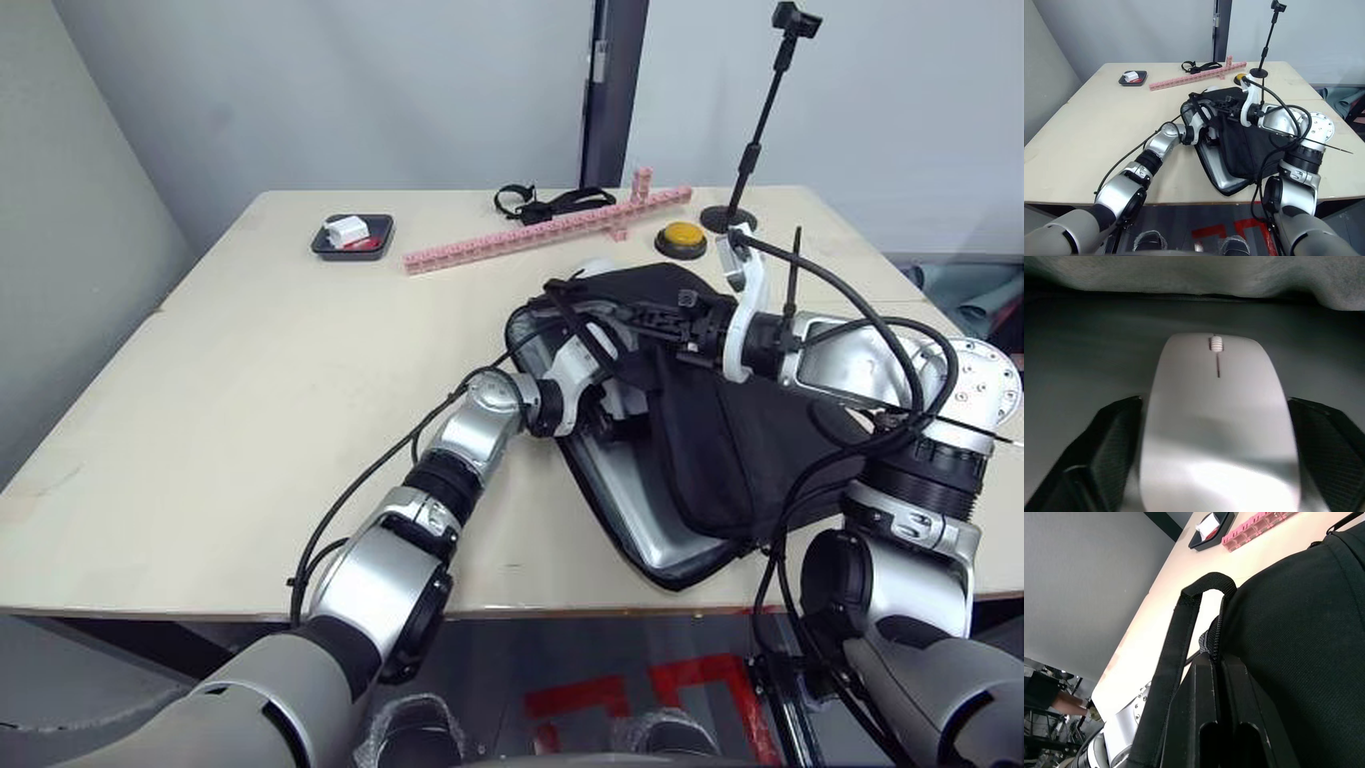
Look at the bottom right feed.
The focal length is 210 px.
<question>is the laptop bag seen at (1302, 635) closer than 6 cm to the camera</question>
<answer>no</answer>
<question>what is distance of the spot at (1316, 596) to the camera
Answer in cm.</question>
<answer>Estimated at 10.6 cm.</answer>
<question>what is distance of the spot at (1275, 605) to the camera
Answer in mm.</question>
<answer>It's roughly 112 mm from the lens.</answer>
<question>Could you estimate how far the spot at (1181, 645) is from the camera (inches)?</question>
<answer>I'd estimate 4.5 in.</answer>
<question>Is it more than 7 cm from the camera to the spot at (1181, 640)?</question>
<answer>yes</answer>
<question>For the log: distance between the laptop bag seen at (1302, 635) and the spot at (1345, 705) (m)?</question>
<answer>Around 0.035 m.</answer>
